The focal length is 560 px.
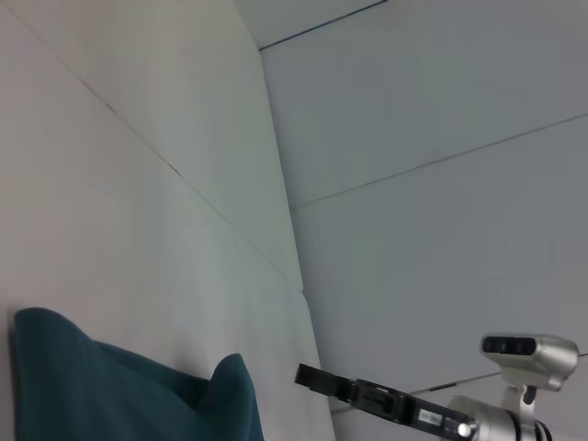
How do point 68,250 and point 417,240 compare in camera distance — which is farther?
point 417,240

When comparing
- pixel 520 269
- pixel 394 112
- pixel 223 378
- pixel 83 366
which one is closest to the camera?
pixel 83 366

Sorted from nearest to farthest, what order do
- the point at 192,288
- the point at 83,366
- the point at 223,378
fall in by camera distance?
the point at 83,366, the point at 223,378, the point at 192,288

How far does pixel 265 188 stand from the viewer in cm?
92.3

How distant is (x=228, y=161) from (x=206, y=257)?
0.718 ft

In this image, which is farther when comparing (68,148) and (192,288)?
(192,288)

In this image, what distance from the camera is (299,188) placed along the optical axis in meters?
1.084

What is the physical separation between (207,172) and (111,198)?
0.242 metres

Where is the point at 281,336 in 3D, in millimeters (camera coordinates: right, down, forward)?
(-9, 153, 760)

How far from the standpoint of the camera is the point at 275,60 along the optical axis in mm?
1208

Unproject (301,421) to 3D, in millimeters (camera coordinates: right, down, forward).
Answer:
(18, 257, 733)

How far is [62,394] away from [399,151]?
0.860 metres

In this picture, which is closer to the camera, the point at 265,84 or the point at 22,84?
the point at 22,84

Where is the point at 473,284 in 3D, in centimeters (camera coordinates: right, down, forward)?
(30.3, 9.8, 91.9)

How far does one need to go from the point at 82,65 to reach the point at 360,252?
0.647 meters

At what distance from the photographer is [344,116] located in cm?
111.1

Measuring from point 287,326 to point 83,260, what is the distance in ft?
1.526

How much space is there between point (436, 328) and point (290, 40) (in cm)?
68.0

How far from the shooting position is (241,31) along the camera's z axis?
109.7 centimetres

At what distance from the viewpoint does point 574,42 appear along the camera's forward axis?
1.012 meters

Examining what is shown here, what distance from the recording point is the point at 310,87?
1157 millimetres

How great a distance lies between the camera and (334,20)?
1.184 metres

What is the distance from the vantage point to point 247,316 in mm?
652
